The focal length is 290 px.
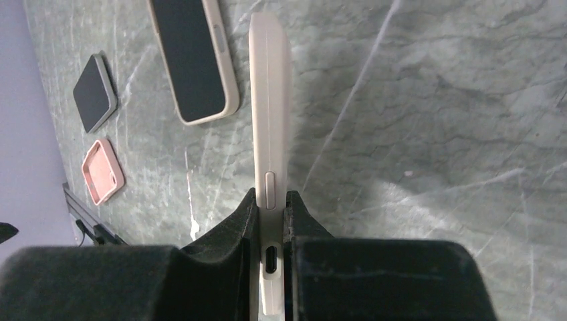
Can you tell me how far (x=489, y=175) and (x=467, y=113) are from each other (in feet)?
0.096

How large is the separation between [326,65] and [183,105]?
0.456 feet

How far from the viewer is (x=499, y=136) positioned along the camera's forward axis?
12.2 cm

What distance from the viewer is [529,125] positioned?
0.377 ft

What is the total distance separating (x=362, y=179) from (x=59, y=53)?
1.753ft

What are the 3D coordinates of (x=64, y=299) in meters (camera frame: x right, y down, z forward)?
(-0.024, 0.015, 0.030)

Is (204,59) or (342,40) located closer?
(342,40)

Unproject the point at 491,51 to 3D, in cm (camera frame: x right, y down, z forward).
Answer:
(8.2, -4.4, 11.7)

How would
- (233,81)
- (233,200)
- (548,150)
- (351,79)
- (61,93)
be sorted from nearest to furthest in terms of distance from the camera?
(548,150), (351,79), (233,81), (233,200), (61,93)

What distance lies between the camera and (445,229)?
0.478ft

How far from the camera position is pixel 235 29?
0.204 metres

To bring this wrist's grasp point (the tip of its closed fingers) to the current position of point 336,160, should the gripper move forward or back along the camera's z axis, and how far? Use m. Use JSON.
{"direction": "forward", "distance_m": 0.028}

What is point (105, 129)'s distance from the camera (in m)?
0.414

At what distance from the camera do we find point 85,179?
506mm

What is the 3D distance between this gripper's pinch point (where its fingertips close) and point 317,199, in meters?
0.052

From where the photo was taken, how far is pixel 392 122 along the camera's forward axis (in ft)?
0.491

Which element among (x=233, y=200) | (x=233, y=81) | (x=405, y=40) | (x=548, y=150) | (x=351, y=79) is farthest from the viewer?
(x=233, y=200)

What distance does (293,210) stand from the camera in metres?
0.109

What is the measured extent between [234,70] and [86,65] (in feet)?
0.916

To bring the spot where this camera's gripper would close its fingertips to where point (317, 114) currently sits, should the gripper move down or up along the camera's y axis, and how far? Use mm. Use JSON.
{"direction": "up", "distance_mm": 46}

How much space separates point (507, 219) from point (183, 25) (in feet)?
0.782

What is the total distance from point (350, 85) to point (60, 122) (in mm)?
624

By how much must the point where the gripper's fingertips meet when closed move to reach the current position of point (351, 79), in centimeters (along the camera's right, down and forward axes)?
(4.0, -6.2, 0.9)

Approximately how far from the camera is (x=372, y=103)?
0.154 meters

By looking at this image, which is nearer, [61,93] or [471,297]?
[471,297]

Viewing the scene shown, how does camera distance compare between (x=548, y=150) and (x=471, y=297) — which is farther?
(x=548, y=150)

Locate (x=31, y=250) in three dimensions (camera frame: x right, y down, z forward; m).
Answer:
(-0.030, 0.011, 0.034)
